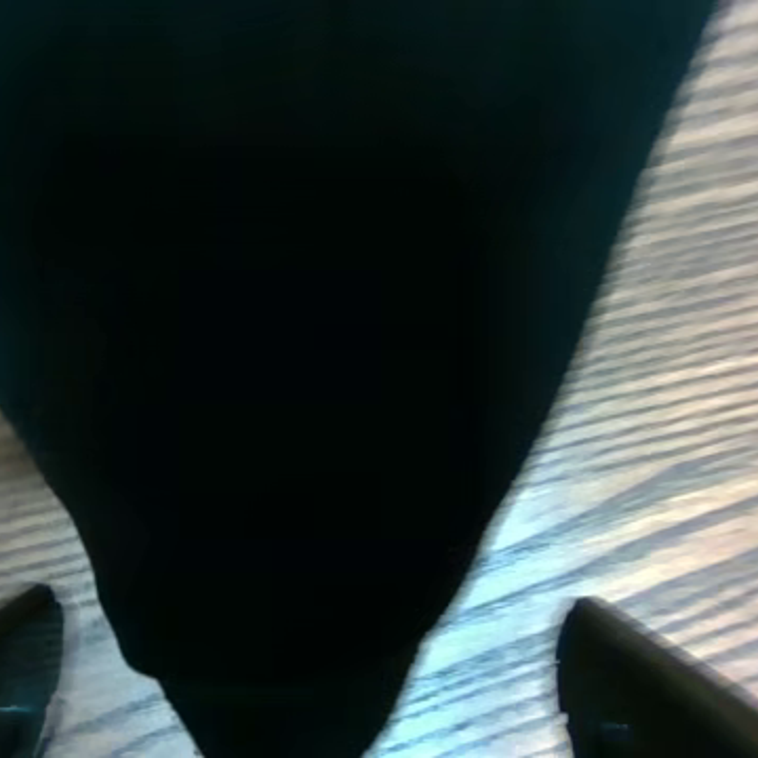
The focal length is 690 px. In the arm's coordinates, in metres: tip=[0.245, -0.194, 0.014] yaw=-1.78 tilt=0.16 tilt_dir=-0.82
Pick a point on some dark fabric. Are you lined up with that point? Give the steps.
Dark fabric: pixel (241, 213)
Where the gripper would land: (300, 545)
Offset right in the picture ≈ -0.008 m
Offset up in the picture ≈ 0.053 m
Picture right, in the arm's axes = (cos(yaw), sin(yaw)) = (cos(-1.78), sin(-1.78)) = (-0.208, -0.978)
Picture up, in the arm's axes = (-sin(yaw), cos(yaw)) = (0.978, -0.208)
Move = offset right × picture right + offset up × picture up = -0.008 × (-0.208, -0.978) + 0.053 × (0.978, -0.208) = (0.053, -0.003) m
New position = tip + move = (0.245, -0.194) + (0.053, -0.003) = (0.298, -0.197) m
Length of the move = √(0.053² + (-0.003)²) = 0.053 m
Lined up (within 0.02 m)? 0.053 ≥ 0.02, so no
